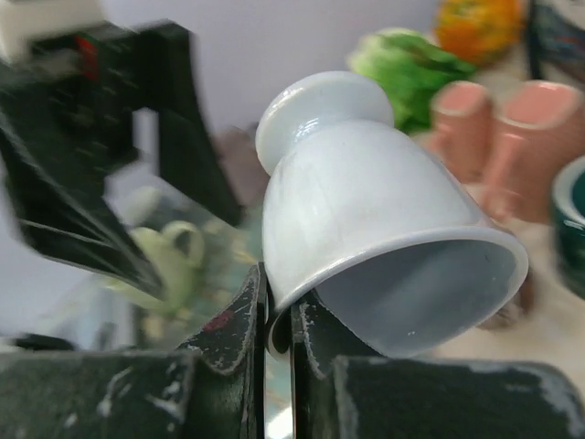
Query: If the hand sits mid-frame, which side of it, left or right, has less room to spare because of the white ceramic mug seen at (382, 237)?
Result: Right.
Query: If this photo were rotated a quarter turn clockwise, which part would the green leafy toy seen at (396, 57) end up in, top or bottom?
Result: Bottom.
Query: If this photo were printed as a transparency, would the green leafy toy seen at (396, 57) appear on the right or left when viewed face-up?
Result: Right.
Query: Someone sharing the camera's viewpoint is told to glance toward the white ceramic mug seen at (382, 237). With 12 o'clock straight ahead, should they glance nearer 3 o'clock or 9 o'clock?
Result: 3 o'clock.
